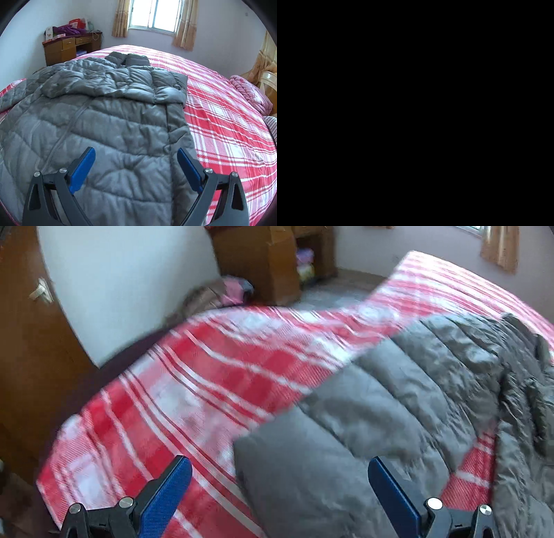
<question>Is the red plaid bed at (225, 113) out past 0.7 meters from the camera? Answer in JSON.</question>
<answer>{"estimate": false}</answer>
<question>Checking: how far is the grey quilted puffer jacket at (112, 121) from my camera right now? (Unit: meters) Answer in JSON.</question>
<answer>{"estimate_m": 0.174}</answer>
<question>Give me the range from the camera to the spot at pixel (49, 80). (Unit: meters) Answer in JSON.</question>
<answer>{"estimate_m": 0.226}</answer>
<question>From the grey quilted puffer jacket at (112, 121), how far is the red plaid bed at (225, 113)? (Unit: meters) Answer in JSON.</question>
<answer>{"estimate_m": 0.366}</answer>
